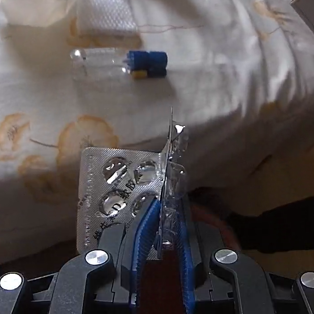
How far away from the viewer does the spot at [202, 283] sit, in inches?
2.9 inches

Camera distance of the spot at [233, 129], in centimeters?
30.1 centimeters

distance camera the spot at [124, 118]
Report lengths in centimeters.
25.4 centimeters

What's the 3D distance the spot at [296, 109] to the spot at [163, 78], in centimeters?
20.6 centimeters

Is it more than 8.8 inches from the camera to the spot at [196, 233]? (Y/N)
N

